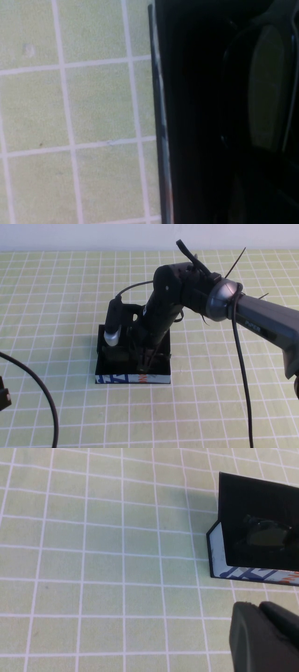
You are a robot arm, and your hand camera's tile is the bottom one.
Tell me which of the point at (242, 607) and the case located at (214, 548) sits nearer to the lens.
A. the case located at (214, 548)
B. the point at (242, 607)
B
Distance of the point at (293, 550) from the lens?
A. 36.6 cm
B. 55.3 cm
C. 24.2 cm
A
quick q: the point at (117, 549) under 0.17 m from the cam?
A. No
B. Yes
A
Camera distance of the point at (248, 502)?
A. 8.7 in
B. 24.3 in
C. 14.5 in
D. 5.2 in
C
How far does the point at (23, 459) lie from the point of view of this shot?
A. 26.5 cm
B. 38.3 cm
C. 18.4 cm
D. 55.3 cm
B
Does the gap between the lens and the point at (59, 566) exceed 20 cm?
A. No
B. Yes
B
